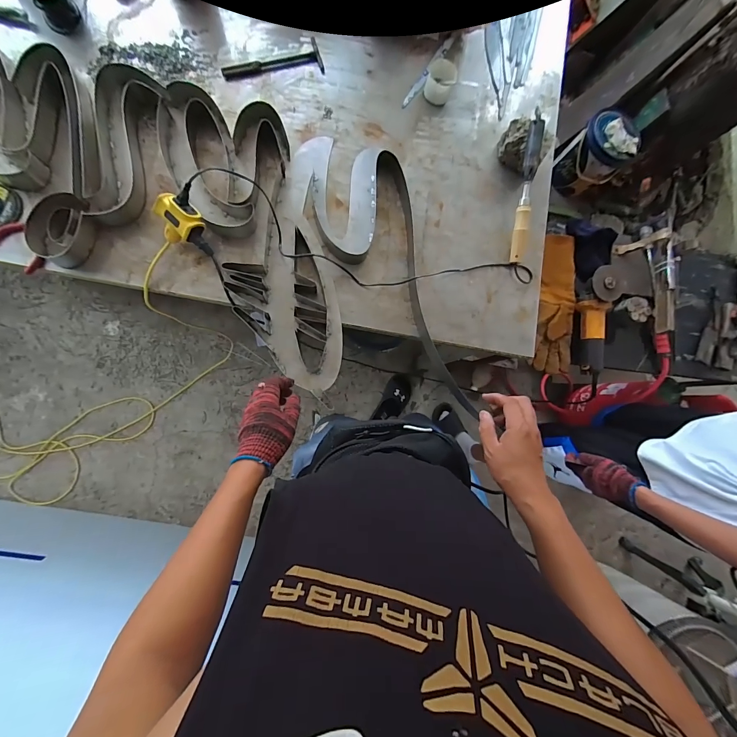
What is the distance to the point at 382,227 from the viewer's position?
2.538ft

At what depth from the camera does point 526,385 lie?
1.54 meters

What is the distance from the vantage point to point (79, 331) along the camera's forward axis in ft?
4.47

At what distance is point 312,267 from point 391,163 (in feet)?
1.05

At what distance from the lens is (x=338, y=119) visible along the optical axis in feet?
2.58

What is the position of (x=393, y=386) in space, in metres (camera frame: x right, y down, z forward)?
(0.108, 0.076, 1.487)

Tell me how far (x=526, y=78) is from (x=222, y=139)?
0.75m

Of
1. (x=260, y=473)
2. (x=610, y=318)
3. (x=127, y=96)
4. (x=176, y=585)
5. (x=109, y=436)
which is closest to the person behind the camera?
(x=176, y=585)

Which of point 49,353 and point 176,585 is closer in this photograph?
point 176,585

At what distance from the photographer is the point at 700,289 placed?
104.4 centimetres

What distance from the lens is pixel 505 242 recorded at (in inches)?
31.02

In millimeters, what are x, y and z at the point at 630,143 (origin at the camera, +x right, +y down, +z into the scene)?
(979, -840, 1281)

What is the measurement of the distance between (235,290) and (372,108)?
20.99 inches

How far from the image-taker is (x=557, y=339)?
3.142 feet

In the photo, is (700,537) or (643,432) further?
(643,432)

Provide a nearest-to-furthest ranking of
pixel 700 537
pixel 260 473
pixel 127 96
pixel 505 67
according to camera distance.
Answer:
1. pixel 260 473
2. pixel 700 537
3. pixel 127 96
4. pixel 505 67

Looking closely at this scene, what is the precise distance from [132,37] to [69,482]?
1.43 metres

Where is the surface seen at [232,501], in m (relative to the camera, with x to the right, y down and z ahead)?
(-0.177, 0.173, 0.446)

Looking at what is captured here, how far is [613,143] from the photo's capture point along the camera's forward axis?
128.1 cm

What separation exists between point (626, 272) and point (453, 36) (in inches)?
30.62

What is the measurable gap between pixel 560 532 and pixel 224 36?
117.2 cm

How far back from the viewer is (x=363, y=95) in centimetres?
79.5

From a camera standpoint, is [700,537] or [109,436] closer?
[700,537]
